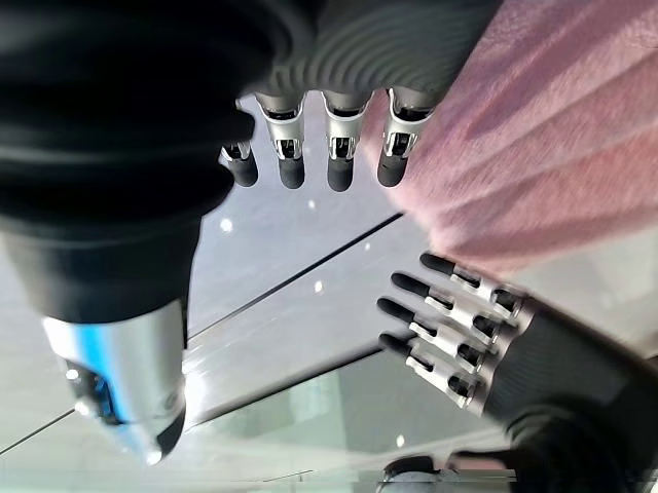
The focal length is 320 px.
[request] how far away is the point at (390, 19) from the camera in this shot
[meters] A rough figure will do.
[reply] The camera is 0.07 meters from the point at (390, 19).
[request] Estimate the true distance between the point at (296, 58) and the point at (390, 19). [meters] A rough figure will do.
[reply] Somewhere around 0.02 meters.
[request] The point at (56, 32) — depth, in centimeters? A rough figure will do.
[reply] Depth: 4 centimeters.
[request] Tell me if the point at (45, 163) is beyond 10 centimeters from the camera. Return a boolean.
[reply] false
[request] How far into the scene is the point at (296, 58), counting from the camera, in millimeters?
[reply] 70 millimeters or so.
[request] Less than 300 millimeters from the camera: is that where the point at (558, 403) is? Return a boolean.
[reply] true
